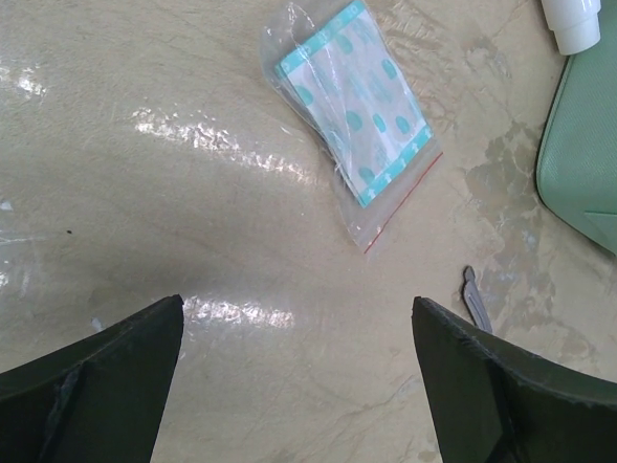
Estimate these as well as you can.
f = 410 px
Question: Does pixel 490,300 appear closer to the camera than pixel 94,88 in this picture?
a. Yes
b. No
Answer: b

Question: Does pixel 350,293 appear closer to the camera than pixel 276,87 in this picture?
a. No
b. Yes
Answer: a

Question: Does pixel 324,355 appear closer to the camera than pixel 42,197 in this picture?
a. Yes
b. No
Answer: b

Question: What is the distance between pixel 276,87 and pixel 42,197, measured point to point?
a. 0.10 metres
b. 0.06 metres
c. 0.27 metres
d. 0.17 metres
Answer: a

Question: Distance of pixel 98,311 from camera < 0.4 metres?
a. No
b. Yes
Answer: b

